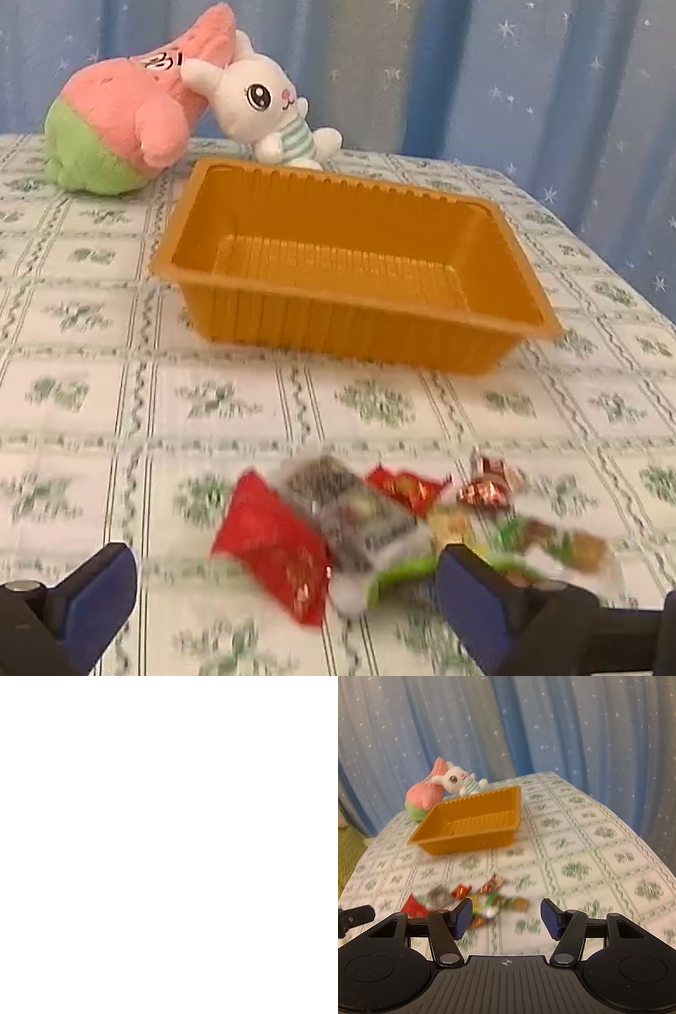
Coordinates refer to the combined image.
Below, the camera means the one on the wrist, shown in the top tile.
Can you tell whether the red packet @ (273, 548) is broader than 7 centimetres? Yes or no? No.
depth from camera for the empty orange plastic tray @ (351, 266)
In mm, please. About 549 millimetres.
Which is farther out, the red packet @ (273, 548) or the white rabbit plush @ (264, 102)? The white rabbit plush.
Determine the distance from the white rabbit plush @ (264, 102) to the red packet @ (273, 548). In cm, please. About 49 centimetres.
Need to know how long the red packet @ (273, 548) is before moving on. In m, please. About 0.06 metres.
